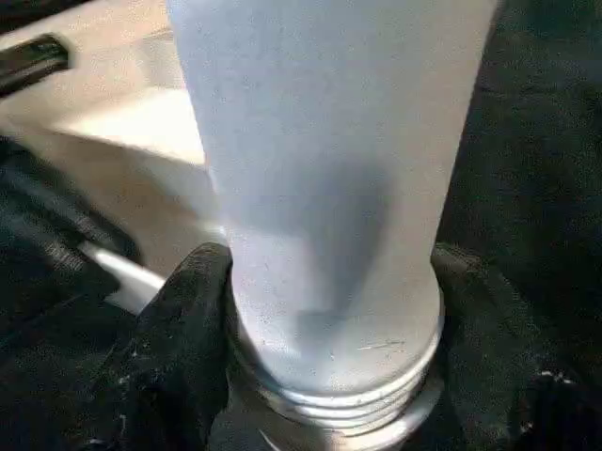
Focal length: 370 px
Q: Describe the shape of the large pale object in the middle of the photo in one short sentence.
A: It is roughly cylindrical, with a rounded, ridged lower end.
Q: From where this photo was taken, how far away is the spot at pixel (482, 319)? No need to be exact.
A: 69 millimeters
Q: How far back from the lens is the spot at pixel (288, 298)? No need to be exact.
A: 68 millimeters
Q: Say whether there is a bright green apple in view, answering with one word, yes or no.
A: No
Q: Tell me the distance from the viewpoint to the tube @ (319, 169). No need to be exact.
A: 51 millimeters
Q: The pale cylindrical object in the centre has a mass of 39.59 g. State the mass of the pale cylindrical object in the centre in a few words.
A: 39.59 g
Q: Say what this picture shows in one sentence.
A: A close-up of a smooth whitish-grey cylindrical object with a ridged lower end between dark gripper fingers, with a blurry pale object and dark surfaces behind it.
Q: distance from camera to the spot at pixel (388, 175)? No need to be exact.
A: 53 millimeters
